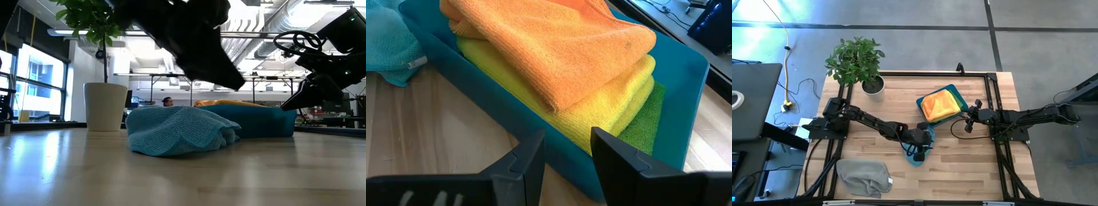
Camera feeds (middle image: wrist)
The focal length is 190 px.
How far should you strafe to line up with the blue plastic bin at column 686, row 109? Use mm. Roughly is fine.

right by 110

how far forward along the tool axis is the blue plastic bin at column 686, row 109 relative to the finger tips
Use mm. Roughly is fine.

57

